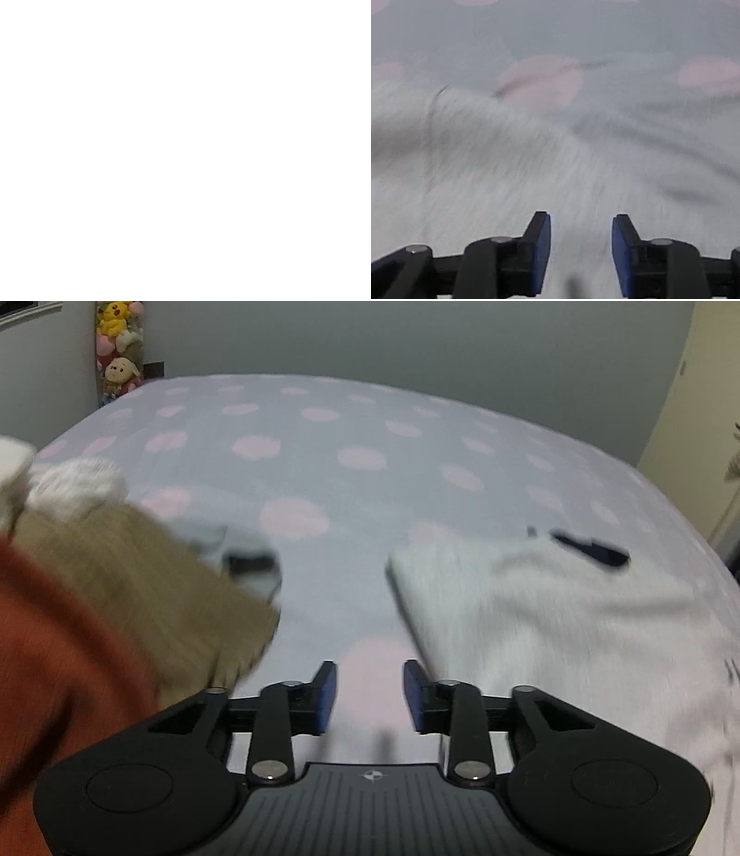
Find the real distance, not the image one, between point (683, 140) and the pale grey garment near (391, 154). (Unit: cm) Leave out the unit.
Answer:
19.1
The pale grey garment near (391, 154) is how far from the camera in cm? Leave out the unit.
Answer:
22.0
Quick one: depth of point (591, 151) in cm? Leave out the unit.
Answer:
24.9
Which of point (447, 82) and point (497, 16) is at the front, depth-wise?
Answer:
point (447, 82)
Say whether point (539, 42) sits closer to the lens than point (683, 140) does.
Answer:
no
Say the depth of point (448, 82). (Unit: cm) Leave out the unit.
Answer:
29.5
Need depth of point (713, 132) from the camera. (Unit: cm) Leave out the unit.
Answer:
26.2
